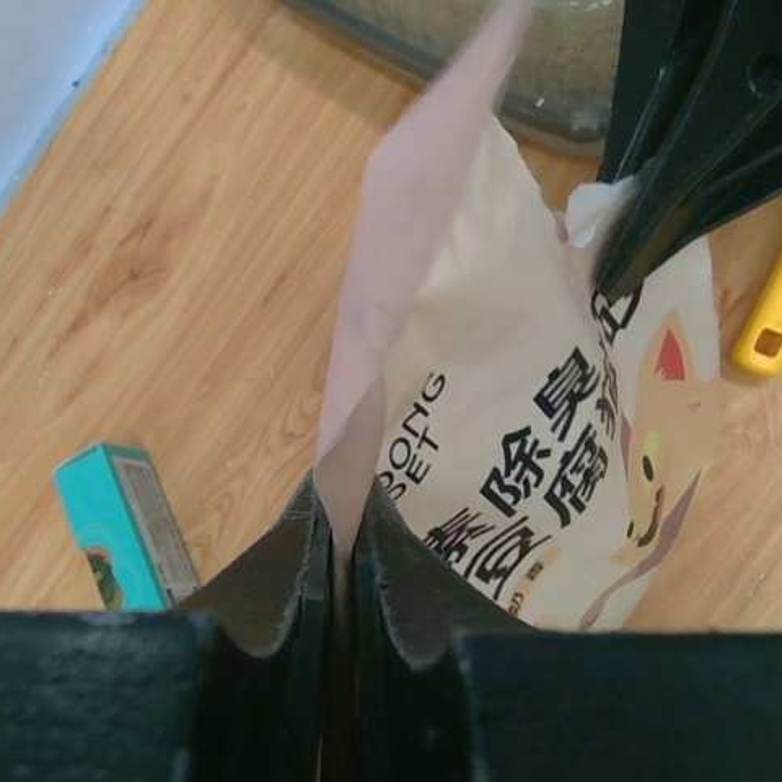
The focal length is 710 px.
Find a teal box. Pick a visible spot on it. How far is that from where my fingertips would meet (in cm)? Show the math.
Where the fingertips would meet: at (341, 480), depth ≈ 14.9 cm
Teal box: at (121, 520), depth ≈ 41.5 cm
Ahead = object depth − fingertip depth = 41.5 − 14.9 = 26.6 cm
Right of the fingertips ≈ -13.2 cm
Down from the fingertips ≈ 5.5 cm
Straight-line distance = √(ahead² + right² + down²) = √(26.6² + (-13.2)² + 5.5²) = 30.2 cm
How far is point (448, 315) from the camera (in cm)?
14.6
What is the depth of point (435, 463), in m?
0.16
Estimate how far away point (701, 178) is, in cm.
17.5
